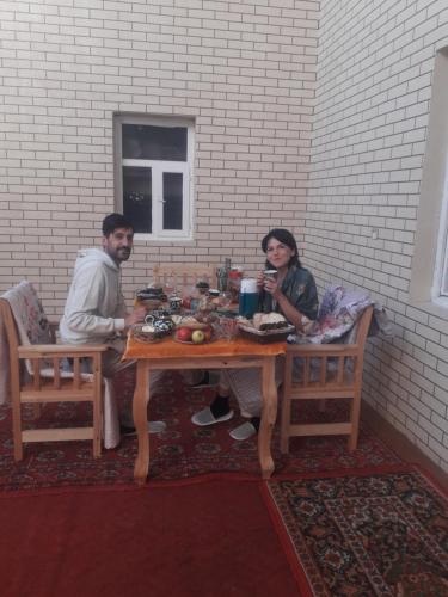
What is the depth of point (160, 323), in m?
2.501
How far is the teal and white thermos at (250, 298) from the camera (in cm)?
283.0
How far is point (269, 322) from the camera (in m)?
2.508
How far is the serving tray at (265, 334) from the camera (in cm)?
245.2
